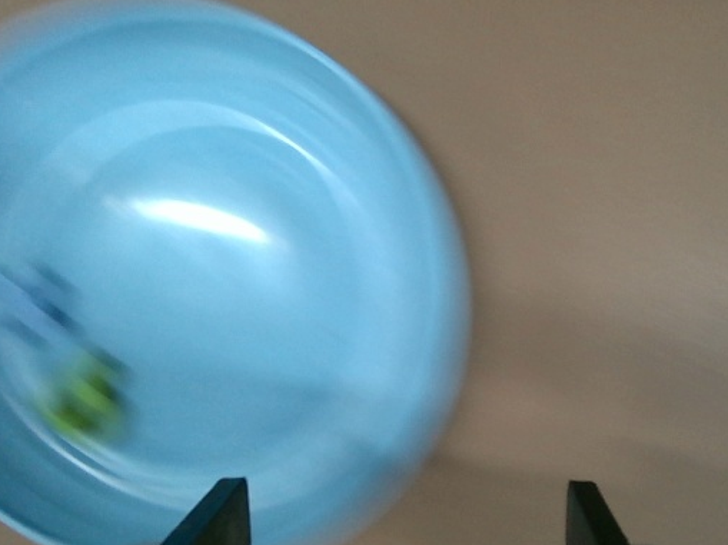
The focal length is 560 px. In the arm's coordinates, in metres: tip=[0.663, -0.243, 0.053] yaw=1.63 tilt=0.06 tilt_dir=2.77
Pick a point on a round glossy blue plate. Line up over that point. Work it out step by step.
Round glossy blue plate: pixel (266, 183)
Where the gripper would land: (413, 455)
Gap right in the picture ≈ -0.053 m
Gap up in the picture ≈ 0.107 m
Picture right, in the arm's axes = (cos(yaw), sin(yaw)) = (cos(1.63), sin(1.63)) = (-0.059, 0.998)
Picture up, in the arm's axes = (-sin(yaw), cos(yaw)) = (-0.998, -0.059)
Move = gap right · picture right + gap up · picture up = -0.053 · (-0.059, 0.998) + 0.107 · (-0.998, -0.059) = (-0.104, -0.059) m
Target = tip + move = (0.663, -0.243) + (-0.104, -0.059) = (0.559, -0.302) m
Length of the move = √((-0.104)² + (-0.059)²) = 0.120 m
Lined up before the move (within 0.02 m)? 0.120 ≥ 0.02, so no
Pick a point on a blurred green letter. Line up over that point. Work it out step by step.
Blurred green letter: pixel (83, 395)
Where the gripper would land: (413, 455)
Gap right in the picture ≈ -0.125 m
Gap up in the picture ≈ 0.028 m
Picture right, in the arm's axes = (cos(yaw), sin(yaw)) = (cos(1.63), sin(1.63)) = (-0.059, 0.998)
Picture up, in the arm's axes = (-sin(yaw), cos(yaw)) = (-0.998, -0.059)
Move = gap right · picture right + gap up · picture up = -0.125 · (-0.059, 0.998) + 0.028 · (-0.998, -0.059) = (-0.021, -0.126) m
Target = tip + move = (0.663, -0.243) + (-0.021, -0.126) = (0.642, -0.369) m
Length of the move = √((-0.021)² + (-0.126)²) = 0.128 m
Lined up before the move (within 0.02 m)? 0.128 ≥ 0.02, so no
